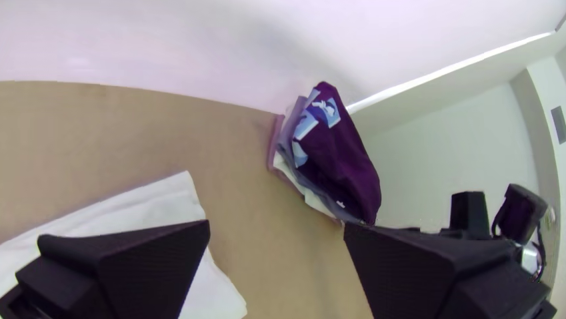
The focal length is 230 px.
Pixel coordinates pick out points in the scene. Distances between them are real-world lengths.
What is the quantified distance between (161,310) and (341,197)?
0.420 meters

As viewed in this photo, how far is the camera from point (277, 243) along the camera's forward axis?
0.376m

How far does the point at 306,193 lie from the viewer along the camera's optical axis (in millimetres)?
464

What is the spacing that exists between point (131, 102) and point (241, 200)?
0.718 ft

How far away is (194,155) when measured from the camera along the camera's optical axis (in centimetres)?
30.8

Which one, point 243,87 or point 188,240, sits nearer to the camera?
point 188,240

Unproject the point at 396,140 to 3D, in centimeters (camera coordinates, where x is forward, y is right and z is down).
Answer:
(164.9, 88.9, -15.5)

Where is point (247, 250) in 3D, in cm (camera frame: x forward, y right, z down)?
(32.1, -5.2, 13.5)

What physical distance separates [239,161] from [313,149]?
0.400ft

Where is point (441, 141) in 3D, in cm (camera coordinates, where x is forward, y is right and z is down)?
(143.7, 119.9, -15.0)

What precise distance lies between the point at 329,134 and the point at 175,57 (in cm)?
29.6

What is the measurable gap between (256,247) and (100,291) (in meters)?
0.321

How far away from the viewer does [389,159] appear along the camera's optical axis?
169.0cm

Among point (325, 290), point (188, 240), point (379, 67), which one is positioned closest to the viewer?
point (188, 240)

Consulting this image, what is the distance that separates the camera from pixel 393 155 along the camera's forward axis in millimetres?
1674

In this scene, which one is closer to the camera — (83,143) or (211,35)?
(83,143)

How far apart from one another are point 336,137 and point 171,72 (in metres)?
0.317

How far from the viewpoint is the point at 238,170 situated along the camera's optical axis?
36.5 centimetres

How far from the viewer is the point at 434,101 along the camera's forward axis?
111.0 cm

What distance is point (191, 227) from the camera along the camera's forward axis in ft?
0.278

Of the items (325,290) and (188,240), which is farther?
(325,290)

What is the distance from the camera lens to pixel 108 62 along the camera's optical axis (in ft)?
0.835

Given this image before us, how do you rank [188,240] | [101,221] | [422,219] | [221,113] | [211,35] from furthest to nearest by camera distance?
[422,219] > [221,113] > [211,35] > [101,221] > [188,240]
